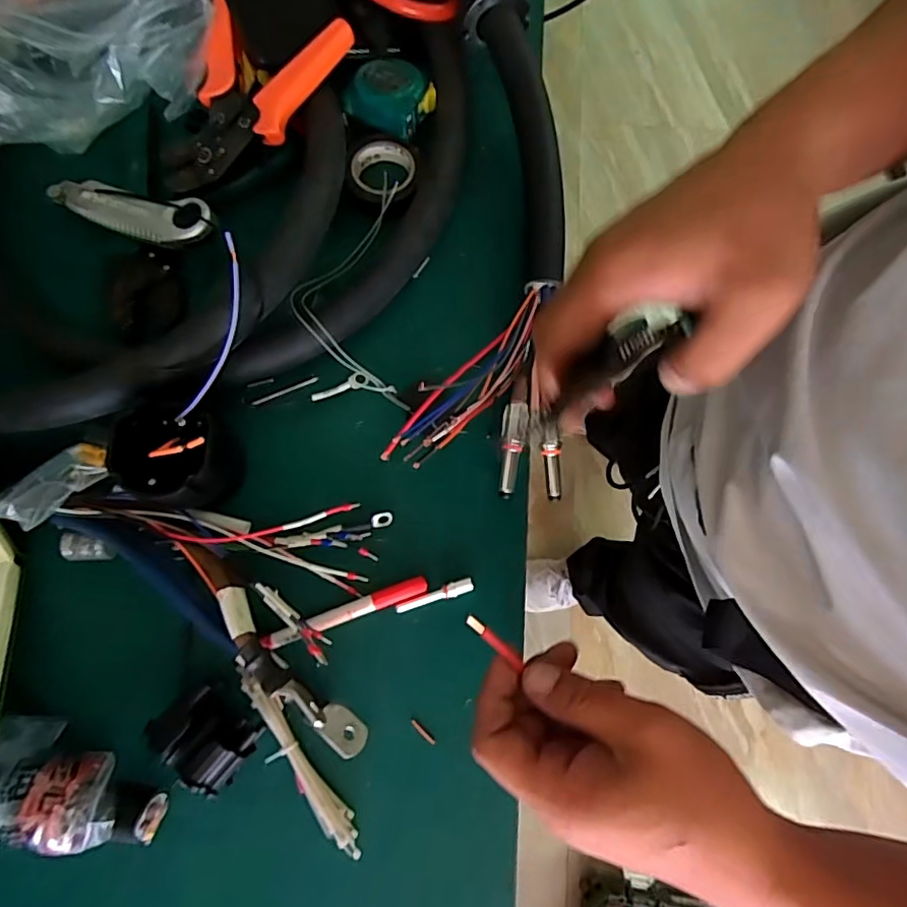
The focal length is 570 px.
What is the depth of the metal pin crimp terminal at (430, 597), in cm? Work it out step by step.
Opposite edges: (397, 613), (473, 582)
Actual size across the line of sight ≈ 5.8 cm
Size in pixels = √((473 - 397)² + (613 - 582)²) = 82 px
Depth = focal length · actual size / size in pixels = 570 · 5.8 / 82 = 40.3 cm
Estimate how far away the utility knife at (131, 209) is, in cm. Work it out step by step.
Opposite edges: (47, 196), (214, 224)
Actual size across the line of sight ≈ 13.2 cm
Size in pixels = √((214 - 47)² + (224 - 196)²) = 169 px
Depth = focal length · actual size / size in pixels = 570 · 13.2 / 169 = 44.5 cm
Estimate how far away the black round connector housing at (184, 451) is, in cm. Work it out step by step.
Opposite edges: (106, 459), (245, 460)
Actual size across the line of sight ≈ 9.6 cm
Size in pixels = √((245 - 106)² + (460 - 459)²) = 139 px
Depth = focal length · actual size / size in pixels = 570 · 9.6 / 139 = 39.4 cm
